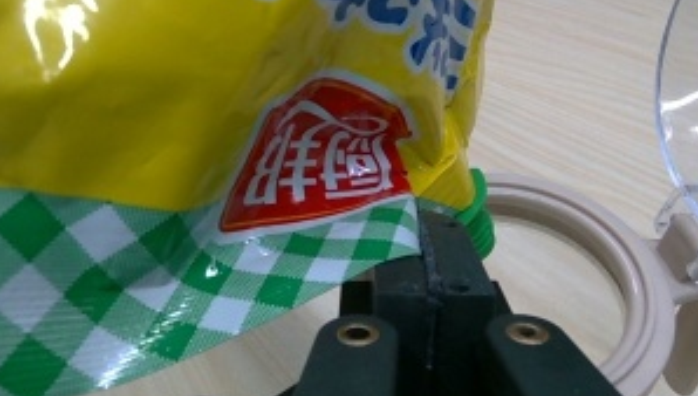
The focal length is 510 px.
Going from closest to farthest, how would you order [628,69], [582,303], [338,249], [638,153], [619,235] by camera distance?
1. [338,249]
2. [619,235]
3. [582,303]
4. [638,153]
5. [628,69]

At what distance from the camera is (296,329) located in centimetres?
22.3

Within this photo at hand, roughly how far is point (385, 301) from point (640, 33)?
0.406 metres

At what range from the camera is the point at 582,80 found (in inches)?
13.70

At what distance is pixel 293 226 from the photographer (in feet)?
0.288

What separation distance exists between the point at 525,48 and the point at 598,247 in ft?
0.983

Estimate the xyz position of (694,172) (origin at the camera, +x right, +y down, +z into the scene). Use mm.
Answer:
(80, -6, 114)

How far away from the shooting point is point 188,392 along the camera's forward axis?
206 mm

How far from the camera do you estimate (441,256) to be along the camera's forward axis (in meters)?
0.089

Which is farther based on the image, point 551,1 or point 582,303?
point 551,1

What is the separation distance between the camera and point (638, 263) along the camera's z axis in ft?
0.386

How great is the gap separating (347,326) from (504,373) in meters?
0.023

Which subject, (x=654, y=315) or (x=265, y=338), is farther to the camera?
(x=265, y=338)

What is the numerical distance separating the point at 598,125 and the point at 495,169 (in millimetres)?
79

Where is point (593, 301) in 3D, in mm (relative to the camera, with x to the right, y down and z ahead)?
(108, 46, 218)

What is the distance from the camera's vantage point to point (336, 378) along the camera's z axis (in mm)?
63

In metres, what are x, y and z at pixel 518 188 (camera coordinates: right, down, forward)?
(0.048, -0.003, 0.142)

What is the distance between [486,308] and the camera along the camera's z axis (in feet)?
0.251

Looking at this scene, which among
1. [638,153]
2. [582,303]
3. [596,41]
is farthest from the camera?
[596,41]

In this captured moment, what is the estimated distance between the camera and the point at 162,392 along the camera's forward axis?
207mm

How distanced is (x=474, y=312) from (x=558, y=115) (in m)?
0.278

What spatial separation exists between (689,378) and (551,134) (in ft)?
0.600
